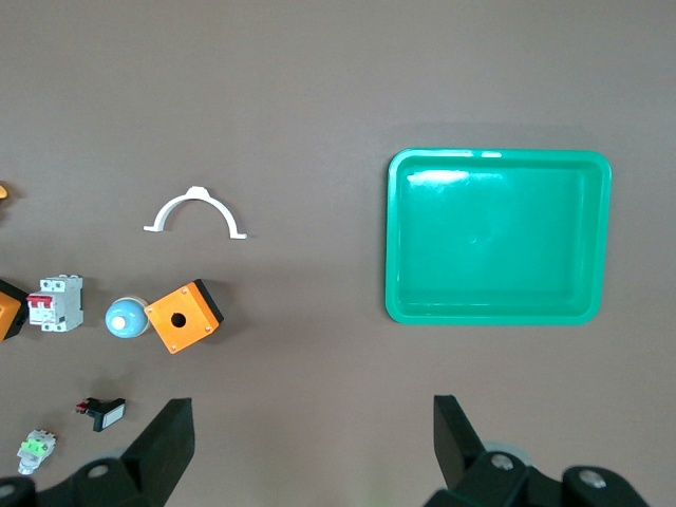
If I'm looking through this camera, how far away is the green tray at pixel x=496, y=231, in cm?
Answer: 63 centimeters
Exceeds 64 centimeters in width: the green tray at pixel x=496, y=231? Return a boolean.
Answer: false
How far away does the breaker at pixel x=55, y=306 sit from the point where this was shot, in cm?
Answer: 57 centimeters
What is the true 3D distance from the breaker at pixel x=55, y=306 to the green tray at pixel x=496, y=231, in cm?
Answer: 65 centimeters
